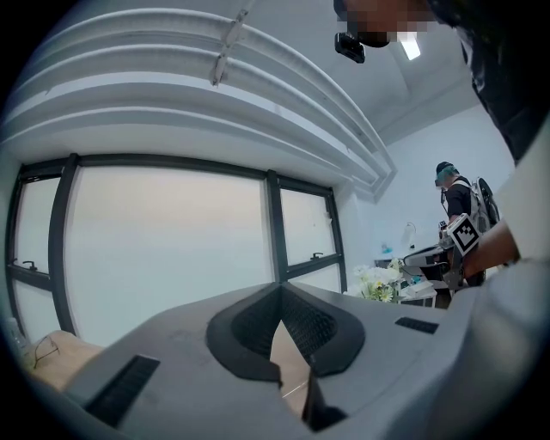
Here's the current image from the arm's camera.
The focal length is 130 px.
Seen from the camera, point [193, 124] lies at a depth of 550 millimetres.
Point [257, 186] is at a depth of 1086 millimetres.
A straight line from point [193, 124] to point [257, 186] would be 657 millimetres long.
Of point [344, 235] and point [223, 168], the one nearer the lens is point [223, 168].
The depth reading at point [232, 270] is 827 millimetres.
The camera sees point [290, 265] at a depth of 1053 millimetres.
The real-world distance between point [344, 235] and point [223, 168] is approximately 1455 millimetres.
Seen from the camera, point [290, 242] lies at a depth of 1110 millimetres.
